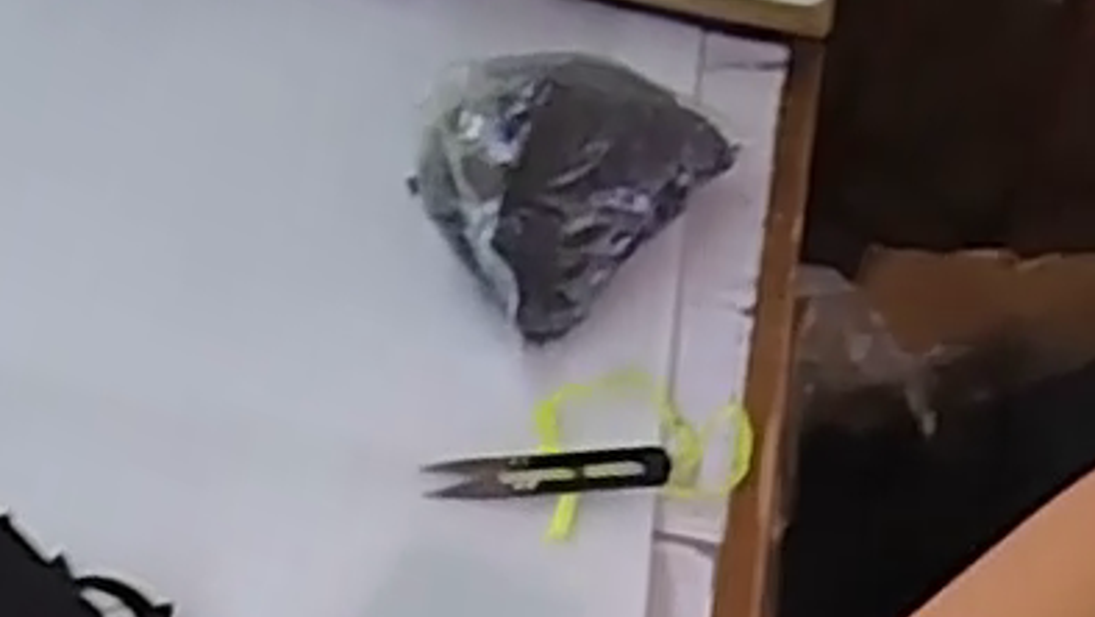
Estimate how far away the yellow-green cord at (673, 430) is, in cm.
68.9
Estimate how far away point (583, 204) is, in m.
0.715
